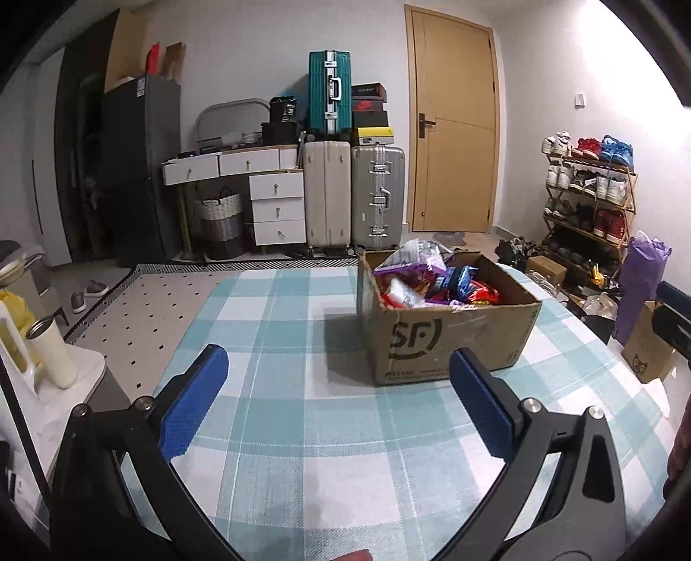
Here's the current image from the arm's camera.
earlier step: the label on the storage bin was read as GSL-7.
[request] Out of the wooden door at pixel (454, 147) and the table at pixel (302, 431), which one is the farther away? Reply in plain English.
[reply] The wooden door sits farther back.
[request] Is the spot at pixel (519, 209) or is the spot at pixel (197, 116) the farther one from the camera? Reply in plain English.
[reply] The spot at pixel (519, 209) sits farther back.
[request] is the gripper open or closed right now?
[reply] the gripper is open, with a wide gap between its two blue pads.
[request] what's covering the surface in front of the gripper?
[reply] a blue-green and white checked tablecloth
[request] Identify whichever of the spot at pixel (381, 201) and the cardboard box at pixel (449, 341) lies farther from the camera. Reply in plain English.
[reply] That would be the spot at pixel (381, 201).
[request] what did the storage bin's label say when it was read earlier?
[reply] the label was read as GSL-7.
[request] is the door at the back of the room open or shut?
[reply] the door is shut.
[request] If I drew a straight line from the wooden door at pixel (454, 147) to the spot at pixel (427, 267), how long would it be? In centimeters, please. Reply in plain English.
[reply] About 227 cm.
